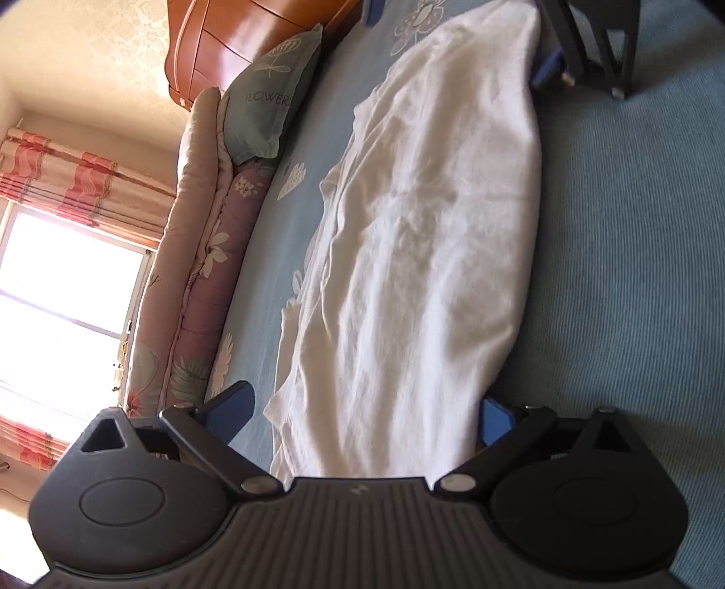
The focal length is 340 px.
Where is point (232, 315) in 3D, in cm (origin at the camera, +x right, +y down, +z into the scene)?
(-27.5, 2.2, 70.0)

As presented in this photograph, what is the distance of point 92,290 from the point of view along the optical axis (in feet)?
6.181

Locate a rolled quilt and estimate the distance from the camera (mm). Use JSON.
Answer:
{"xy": [200, 272], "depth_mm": 780}

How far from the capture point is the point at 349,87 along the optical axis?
48.3 cm

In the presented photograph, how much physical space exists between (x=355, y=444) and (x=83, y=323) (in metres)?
2.587

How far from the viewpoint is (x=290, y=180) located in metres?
0.596

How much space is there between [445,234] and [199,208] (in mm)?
774

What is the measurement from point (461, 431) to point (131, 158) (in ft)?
8.782

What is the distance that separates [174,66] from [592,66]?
5.268 feet

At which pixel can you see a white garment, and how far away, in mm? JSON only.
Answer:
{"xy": [422, 254], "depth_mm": 199}

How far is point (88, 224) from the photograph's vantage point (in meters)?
1.684

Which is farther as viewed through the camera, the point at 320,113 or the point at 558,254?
the point at 320,113

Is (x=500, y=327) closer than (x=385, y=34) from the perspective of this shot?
Yes

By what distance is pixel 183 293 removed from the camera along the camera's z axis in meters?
0.770

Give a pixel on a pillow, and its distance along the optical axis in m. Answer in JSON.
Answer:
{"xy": [268, 104], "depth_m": 0.677}

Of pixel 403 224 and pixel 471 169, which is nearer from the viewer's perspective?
pixel 471 169

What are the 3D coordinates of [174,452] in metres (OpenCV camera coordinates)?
(-0.056, 0.045, 0.085)

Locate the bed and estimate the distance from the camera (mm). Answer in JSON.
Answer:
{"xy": [635, 272], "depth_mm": 94}

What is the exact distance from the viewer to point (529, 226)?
138 mm

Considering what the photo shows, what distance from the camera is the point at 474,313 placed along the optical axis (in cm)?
15.0

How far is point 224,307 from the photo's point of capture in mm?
772
